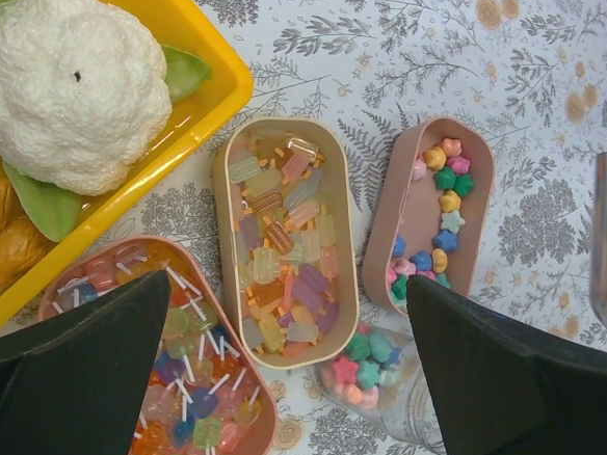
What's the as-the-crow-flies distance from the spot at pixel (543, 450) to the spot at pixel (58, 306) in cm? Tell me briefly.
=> Close to 27.6 centimeters.
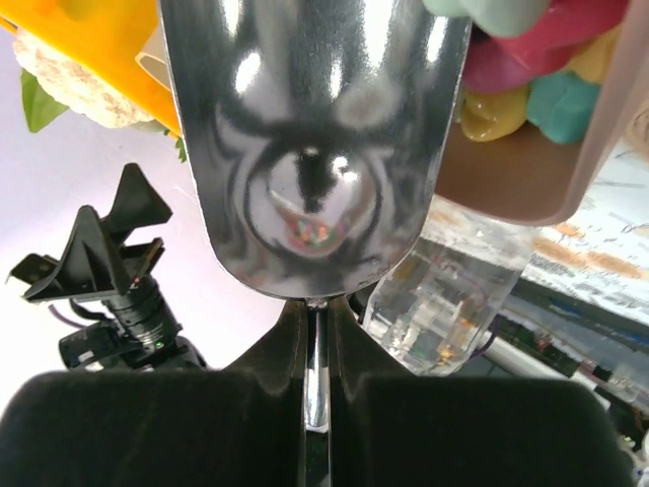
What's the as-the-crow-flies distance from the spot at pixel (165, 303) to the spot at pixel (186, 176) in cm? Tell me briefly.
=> Close to 36.9 centimeters.
